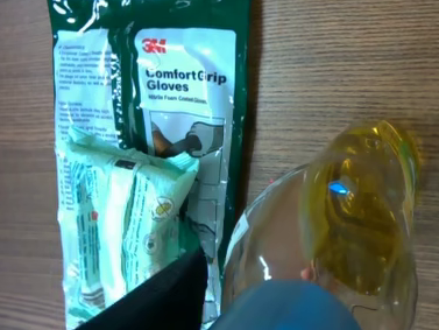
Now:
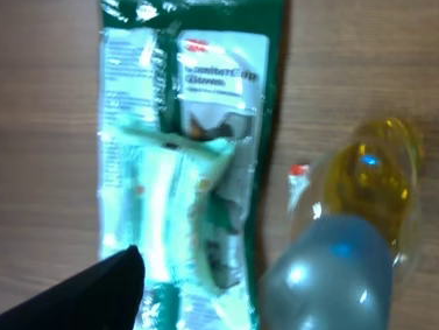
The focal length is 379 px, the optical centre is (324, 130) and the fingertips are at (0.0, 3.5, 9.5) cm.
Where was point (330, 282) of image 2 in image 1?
out of view
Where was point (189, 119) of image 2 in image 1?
[152, 131]
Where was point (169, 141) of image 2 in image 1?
[125, 158]
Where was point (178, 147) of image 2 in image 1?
[134, 165]
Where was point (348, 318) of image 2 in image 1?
out of view
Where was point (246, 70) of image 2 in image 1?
[212, 72]
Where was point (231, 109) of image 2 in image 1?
[197, 117]
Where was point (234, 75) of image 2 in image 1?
[200, 78]
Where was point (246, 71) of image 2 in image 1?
[213, 74]
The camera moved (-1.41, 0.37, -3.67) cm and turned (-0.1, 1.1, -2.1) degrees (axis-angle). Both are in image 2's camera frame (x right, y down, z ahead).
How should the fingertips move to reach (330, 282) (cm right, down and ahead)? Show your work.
Match in image 1: out of view, so can't triangulate
Depth ≈ 8.4 cm
Right of the camera = (x − centre x) × depth ÷ focal length = (330 − 324) × 8.4 ÷ 379 = 0.1 cm
Down from the camera = (y − centre y) × depth ÷ focal length = (282 − 130) × 8.4 ÷ 379 = 3.4 cm
Offset = (right, down, depth) − fingertips = (0.1, 3.4, 8.4) − (0.0, 3.5, 9.5) = (0.1, -0.1, -1.1) cm
Between the fingers? yes
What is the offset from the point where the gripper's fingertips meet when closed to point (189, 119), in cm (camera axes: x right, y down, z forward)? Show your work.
Match in image 1: (152, 131)
Lens distortion: small
With the camera's turn undone = (152, 131) rotated by (0.1, -1.1, 2.1) degrees = (143, 124)
Disparity in x = 143 − 189 = -46 px
Pixels from centre = 143 − 324 = -181 px
Depth = (focal length × move right − pixels from centre × move ahead) ÷ disparity = (379 × (-1.41) − (-181) × (-3.67)) ÷ (-46) = (-534.39 − 664.27) ÷ (-46) = -1198.66 ÷ (-46) = 26.1 cm
Right of the camera = (x − centre x) × depth ÷ focal length = (189 − 324) × 26.1 ÷ 379 = -9.3 cm
Down from the camera = (y − centre y) × depth ÷ focal length = (119 − 130) × 26.1 ÷ 379 = -0.8 cm
Offset = (right, down, depth) − fingertips = (-9.3, -0.8, 26.1) − (0.0, 3.5, 9.5) = (-9.3, -4.3, 16.6) cm
Between the fingers? no
